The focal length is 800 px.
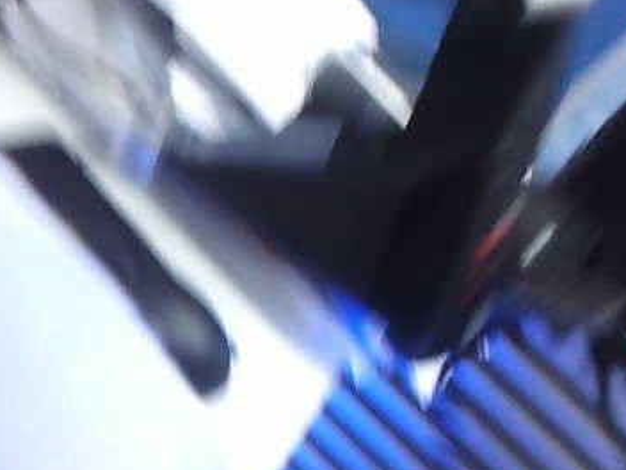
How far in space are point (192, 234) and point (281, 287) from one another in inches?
3.02

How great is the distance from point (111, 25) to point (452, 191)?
17.45 inches

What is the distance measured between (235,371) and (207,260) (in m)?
0.088

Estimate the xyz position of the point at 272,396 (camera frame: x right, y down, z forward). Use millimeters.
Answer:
(-25, 102, 513)

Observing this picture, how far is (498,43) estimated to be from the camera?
9.19 inches

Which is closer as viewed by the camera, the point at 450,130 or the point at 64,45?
the point at 450,130

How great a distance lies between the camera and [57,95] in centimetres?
57.6

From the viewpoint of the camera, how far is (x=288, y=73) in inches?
21.92

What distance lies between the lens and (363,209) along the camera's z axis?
0.214 metres

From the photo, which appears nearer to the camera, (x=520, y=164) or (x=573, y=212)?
(x=520, y=164)

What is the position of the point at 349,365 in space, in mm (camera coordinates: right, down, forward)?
(26, 95, 587)

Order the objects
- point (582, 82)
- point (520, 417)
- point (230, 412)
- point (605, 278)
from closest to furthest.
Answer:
point (605, 278) → point (230, 412) → point (582, 82) → point (520, 417)

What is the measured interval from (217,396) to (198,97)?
193 millimetres

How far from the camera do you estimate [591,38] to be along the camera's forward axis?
0.674 metres

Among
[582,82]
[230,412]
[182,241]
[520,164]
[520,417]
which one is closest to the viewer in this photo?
[520,164]

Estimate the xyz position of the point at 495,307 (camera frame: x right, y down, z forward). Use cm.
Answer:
(5.0, 2.0, 22.0)

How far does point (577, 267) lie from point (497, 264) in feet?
0.184

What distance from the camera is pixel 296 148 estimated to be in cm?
20.6

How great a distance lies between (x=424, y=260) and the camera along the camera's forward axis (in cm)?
21.6

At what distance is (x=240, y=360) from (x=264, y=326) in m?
0.041

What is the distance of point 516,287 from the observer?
22.3cm

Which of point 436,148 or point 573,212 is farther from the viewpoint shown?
point 573,212

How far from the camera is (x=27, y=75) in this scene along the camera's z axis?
1.872ft
